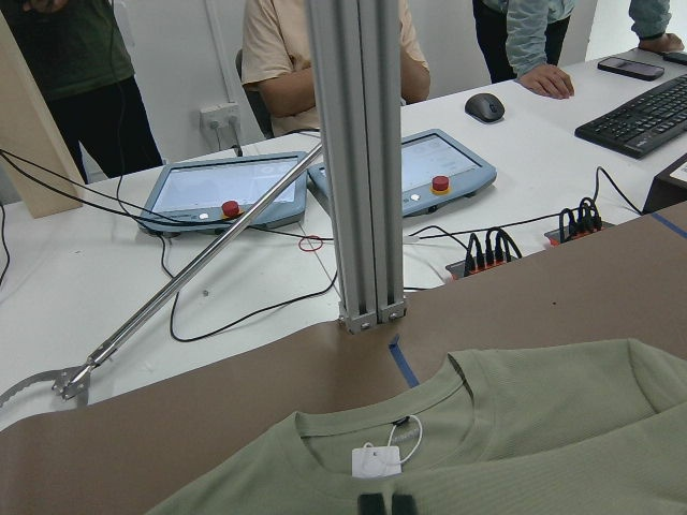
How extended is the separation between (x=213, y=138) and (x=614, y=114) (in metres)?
1.801

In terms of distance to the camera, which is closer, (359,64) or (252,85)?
(359,64)

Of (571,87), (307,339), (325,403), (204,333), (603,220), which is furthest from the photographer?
(571,87)

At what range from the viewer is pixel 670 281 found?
0.551 meters

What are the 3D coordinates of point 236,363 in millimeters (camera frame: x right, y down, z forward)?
(-112, 111, 512)

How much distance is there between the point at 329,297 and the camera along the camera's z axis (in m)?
0.731

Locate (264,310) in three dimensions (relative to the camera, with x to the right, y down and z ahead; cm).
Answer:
(-11.7, 8.0, 72.1)

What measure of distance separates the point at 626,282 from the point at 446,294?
201mm

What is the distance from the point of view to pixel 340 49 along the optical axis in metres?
0.354

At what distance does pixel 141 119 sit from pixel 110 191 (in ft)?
1.389

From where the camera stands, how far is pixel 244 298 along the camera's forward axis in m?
0.745

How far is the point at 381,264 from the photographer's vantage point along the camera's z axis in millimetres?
483

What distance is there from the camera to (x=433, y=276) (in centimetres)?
74.3

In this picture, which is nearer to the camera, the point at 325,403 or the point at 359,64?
the point at 359,64

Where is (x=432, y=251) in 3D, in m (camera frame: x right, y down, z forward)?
(0.138, -0.007, 0.787)

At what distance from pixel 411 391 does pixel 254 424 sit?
0.148 metres

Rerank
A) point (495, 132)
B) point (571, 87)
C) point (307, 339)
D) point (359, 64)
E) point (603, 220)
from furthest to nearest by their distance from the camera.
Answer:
point (571, 87) → point (495, 132) → point (603, 220) → point (307, 339) → point (359, 64)

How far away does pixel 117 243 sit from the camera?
0.880m

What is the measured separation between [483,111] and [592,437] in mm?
851

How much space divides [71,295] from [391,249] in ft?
1.864

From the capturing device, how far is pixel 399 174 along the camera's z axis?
428mm

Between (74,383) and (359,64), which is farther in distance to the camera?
(74,383)

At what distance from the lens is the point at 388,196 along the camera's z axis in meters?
0.441
